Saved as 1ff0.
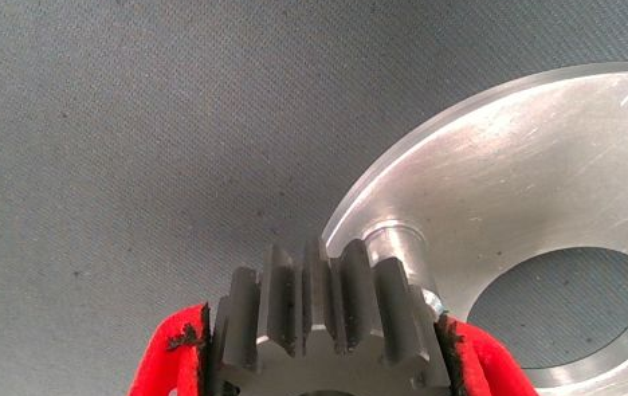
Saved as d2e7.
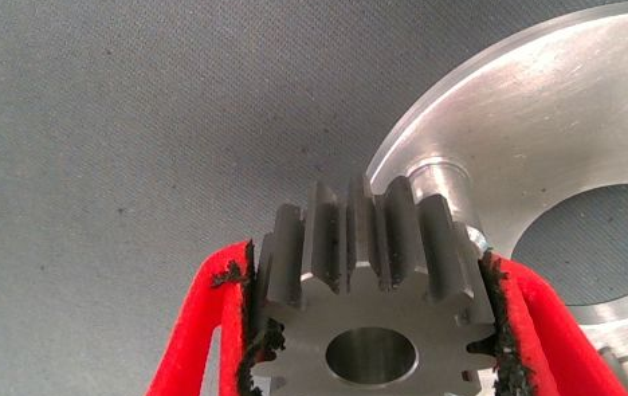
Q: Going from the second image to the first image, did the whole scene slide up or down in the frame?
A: down
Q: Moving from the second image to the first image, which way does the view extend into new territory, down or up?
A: up
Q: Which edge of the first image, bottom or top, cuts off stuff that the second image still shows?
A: bottom
